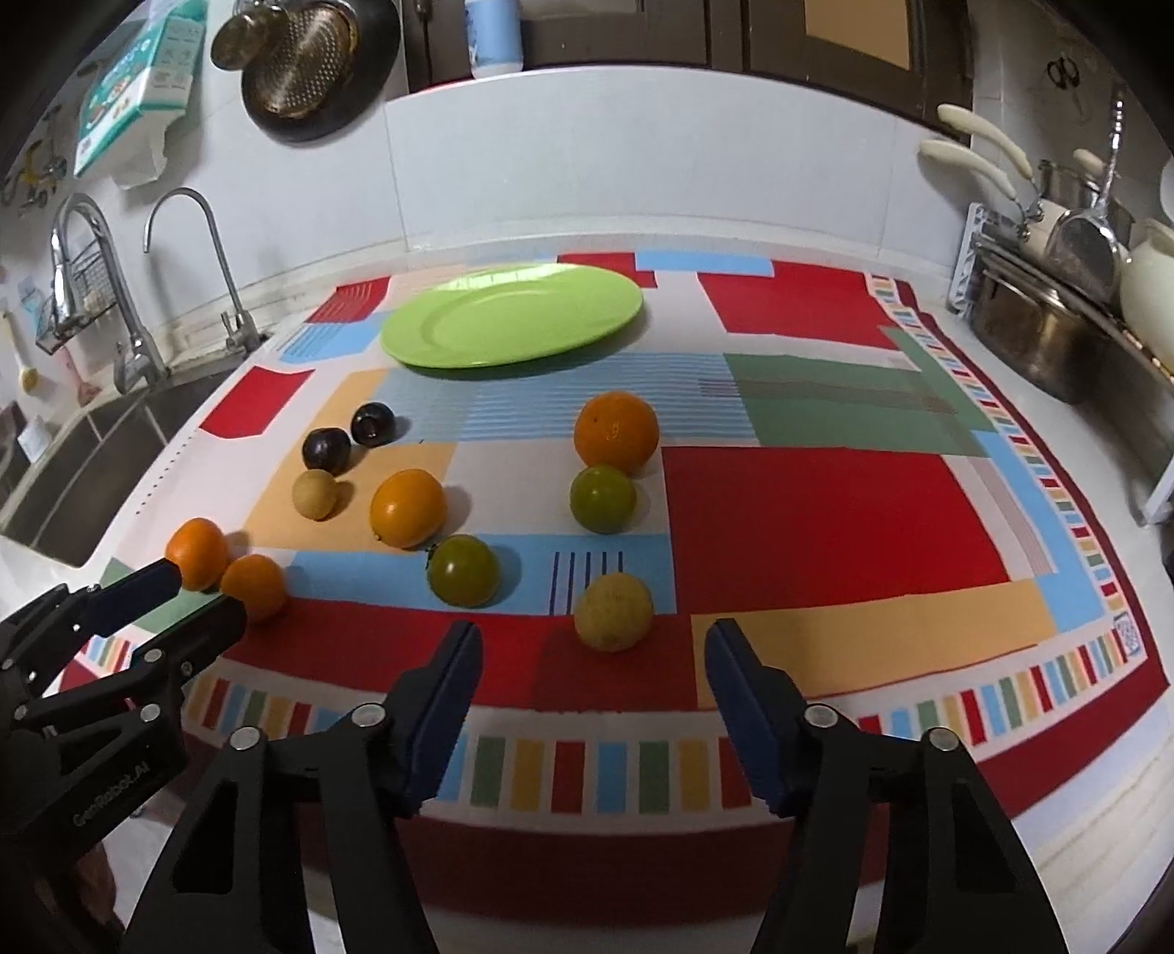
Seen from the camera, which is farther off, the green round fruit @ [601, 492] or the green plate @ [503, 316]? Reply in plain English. Checking the green round fruit @ [601, 492] against the green plate @ [503, 316], the farther from the camera turns out to be the green plate.
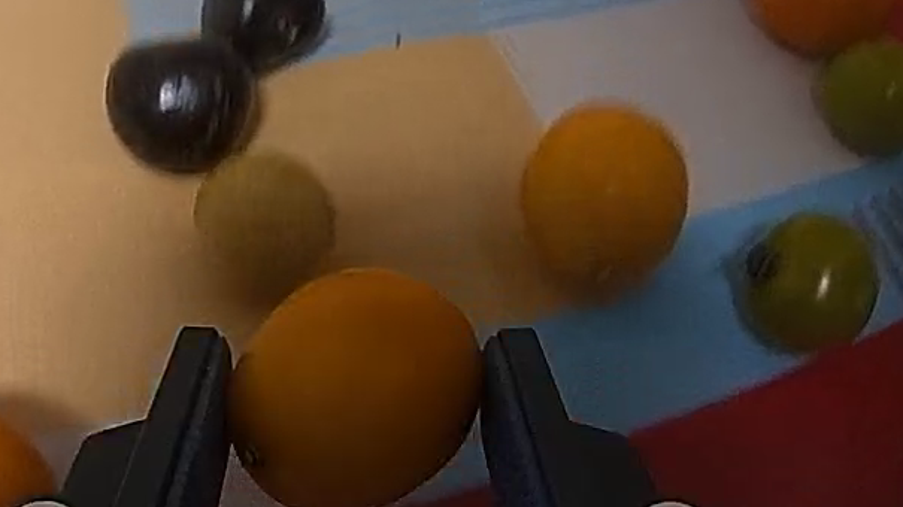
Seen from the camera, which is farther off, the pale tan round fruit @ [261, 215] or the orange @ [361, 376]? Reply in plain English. Checking the pale tan round fruit @ [261, 215] against the orange @ [361, 376], the farther from the camera turns out to be the pale tan round fruit.
